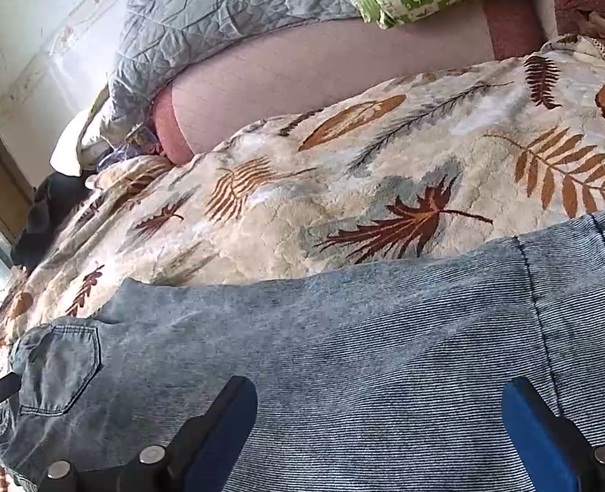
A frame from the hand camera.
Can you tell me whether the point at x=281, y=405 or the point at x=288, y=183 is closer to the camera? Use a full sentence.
Between the point at x=281, y=405 and the point at x=288, y=183, the one that comes first in depth is the point at x=281, y=405.

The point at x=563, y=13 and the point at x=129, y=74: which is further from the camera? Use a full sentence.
Between the point at x=563, y=13 and the point at x=129, y=74, the greater distance from the camera belongs to the point at x=129, y=74.

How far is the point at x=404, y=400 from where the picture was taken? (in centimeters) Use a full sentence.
The point at x=404, y=400 is at a depth of 15.0 centimetres.

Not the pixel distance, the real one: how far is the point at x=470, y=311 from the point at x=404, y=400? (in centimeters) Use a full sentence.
Taking depth into account, the point at x=470, y=311 and the point at x=404, y=400 are 5.6 centimetres apart.

